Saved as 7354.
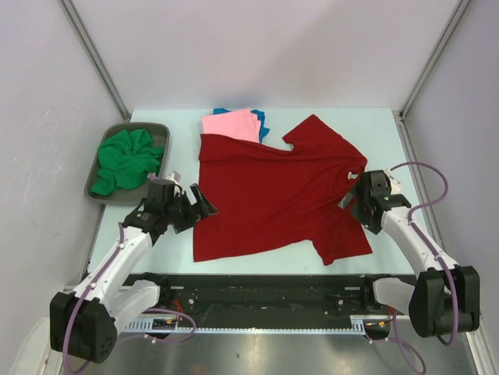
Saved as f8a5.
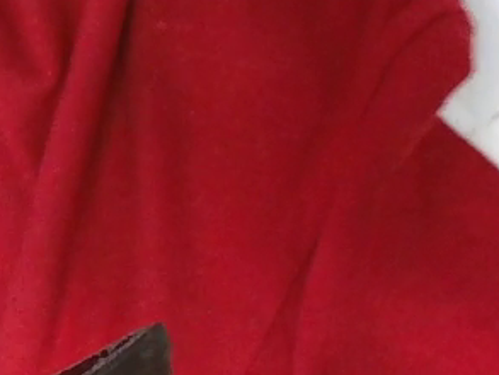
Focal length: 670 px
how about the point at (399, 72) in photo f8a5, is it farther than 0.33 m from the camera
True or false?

False.

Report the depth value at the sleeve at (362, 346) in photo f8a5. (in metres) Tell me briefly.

Depth: 0.21 m.

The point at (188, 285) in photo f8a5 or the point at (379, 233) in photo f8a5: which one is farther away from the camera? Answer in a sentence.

That would be the point at (188, 285) in photo f8a5.

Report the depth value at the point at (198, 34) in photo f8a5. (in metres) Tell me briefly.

Somewhere near 0.21 m.

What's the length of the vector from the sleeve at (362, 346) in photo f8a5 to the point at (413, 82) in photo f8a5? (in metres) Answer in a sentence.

That's roughly 0.09 m.

